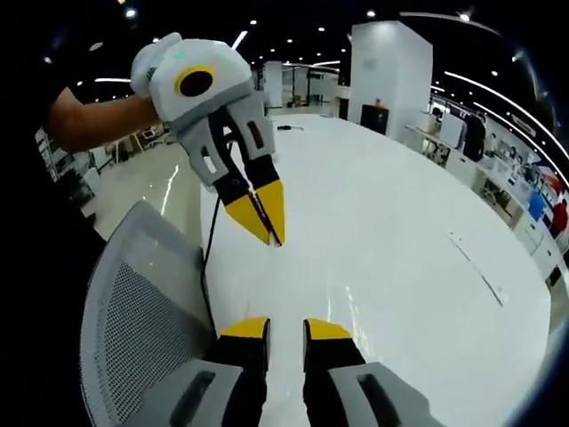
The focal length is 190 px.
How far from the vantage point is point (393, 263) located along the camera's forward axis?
0.32 metres

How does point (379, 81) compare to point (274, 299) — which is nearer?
point (274, 299)

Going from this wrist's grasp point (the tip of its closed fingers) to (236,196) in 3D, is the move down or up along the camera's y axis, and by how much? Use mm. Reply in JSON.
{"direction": "up", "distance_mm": 81}

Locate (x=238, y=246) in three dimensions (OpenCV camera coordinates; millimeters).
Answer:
(-89, 35, 361)

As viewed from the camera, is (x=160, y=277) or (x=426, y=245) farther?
(x=426, y=245)

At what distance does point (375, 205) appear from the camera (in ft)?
1.52

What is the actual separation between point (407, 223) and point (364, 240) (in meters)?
0.15

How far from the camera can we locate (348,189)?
519 mm

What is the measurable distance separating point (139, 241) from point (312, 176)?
49.7cm

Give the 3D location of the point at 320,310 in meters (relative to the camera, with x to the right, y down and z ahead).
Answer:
(0.055, 0.123, 0.265)

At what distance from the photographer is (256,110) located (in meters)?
0.13

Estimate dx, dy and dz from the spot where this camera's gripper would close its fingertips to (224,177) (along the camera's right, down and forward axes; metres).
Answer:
(-0.059, -0.096, 0.013)

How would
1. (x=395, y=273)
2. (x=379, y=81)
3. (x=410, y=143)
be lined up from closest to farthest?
(x=395, y=273) → (x=379, y=81) → (x=410, y=143)

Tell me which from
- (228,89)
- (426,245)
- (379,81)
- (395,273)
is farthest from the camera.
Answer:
(379,81)

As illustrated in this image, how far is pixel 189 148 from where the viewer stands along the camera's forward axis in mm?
136

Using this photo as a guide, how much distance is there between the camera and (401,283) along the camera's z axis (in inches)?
11.39

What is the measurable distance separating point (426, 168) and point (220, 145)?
97.3 centimetres

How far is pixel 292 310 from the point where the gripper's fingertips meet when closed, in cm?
15.4

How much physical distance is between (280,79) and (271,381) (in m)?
6.72

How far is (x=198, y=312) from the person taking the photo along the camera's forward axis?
267mm

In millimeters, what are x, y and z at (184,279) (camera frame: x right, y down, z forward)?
(-175, 89, 291)

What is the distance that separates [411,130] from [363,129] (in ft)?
5.61

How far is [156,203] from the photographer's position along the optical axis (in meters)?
2.07

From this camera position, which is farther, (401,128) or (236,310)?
(401,128)

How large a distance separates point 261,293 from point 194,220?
70.35 inches

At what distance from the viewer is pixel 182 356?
184mm

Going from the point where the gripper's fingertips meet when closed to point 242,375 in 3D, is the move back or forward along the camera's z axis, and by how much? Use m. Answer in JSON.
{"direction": "back", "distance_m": 0.076}
